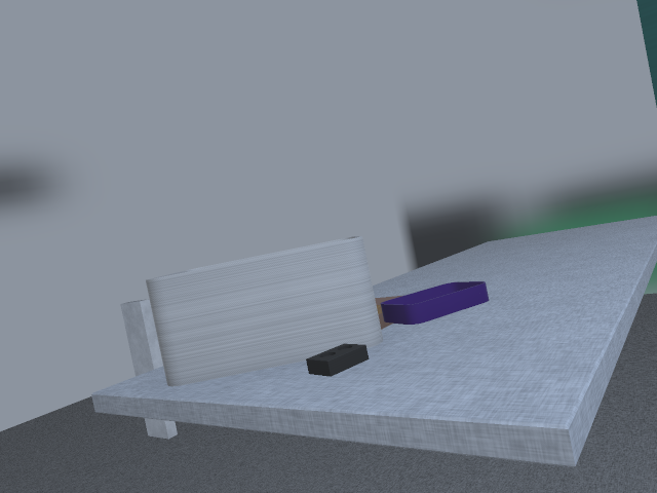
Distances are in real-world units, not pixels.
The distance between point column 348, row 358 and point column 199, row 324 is 8.3 in.
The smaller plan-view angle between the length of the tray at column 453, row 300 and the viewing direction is 62°.
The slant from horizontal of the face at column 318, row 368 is 90°.
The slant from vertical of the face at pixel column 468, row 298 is 0°.
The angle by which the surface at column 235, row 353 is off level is 90°.
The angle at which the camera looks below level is 1°.
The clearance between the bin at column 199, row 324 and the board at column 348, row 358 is 1.0 in.
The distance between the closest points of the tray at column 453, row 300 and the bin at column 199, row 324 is 0.6 in.
